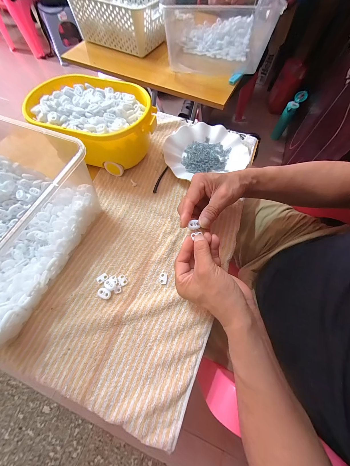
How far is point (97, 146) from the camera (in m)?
0.322
